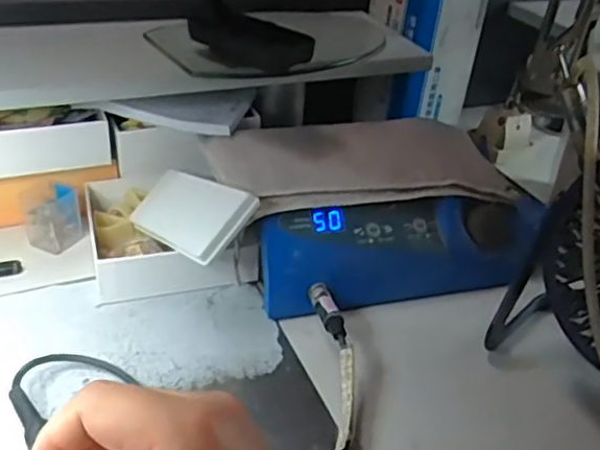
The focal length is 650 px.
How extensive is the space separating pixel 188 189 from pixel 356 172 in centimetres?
13.7

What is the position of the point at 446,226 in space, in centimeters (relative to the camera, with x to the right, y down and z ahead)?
(11.9, 0.1, 52.3)

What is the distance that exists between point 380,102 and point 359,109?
6.0 centimetres

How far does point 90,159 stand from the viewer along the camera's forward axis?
1.851 feet

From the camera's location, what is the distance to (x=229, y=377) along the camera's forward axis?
0.446m

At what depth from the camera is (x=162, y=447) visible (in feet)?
0.730

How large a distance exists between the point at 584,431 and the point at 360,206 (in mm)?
224

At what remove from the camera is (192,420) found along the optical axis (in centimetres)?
22.7

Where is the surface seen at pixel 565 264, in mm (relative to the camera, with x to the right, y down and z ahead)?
(195, 29, 472)

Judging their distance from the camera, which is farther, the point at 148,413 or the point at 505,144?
the point at 505,144

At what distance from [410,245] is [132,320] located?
0.728 feet

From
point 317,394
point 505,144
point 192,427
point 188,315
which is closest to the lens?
point 192,427

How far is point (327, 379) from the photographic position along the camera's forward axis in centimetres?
45.3

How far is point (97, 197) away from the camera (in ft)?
1.911

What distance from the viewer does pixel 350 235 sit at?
501 millimetres

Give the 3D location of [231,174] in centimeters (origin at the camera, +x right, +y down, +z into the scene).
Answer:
(-5.4, -4.0, 51.4)

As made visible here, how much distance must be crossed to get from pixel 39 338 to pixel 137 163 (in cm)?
18.7

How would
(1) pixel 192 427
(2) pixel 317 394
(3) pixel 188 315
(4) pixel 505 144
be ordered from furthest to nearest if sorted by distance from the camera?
(4) pixel 505 144
(3) pixel 188 315
(2) pixel 317 394
(1) pixel 192 427

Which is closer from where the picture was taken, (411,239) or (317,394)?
(317,394)

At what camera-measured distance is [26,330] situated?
0.469 m

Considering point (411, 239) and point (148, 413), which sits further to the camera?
point (411, 239)

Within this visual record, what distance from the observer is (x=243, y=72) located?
1.787ft

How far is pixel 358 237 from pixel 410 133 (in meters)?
0.154
